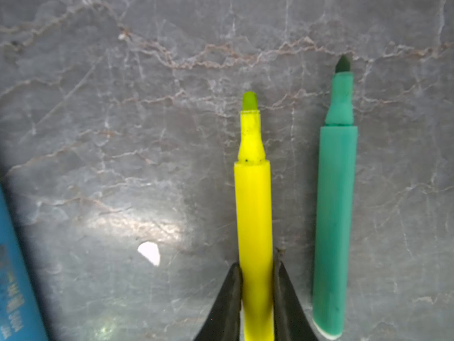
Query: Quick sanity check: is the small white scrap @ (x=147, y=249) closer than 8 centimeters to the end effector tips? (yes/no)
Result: yes
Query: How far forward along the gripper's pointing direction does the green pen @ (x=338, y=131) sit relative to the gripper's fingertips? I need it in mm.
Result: Looks like 12 millimeters.
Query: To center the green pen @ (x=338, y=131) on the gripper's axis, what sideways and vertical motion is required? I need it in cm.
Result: Go 3.4 centimeters right and 6.4 centimeters up.
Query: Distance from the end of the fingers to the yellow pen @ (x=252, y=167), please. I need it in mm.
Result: Approximately 53 millimeters.
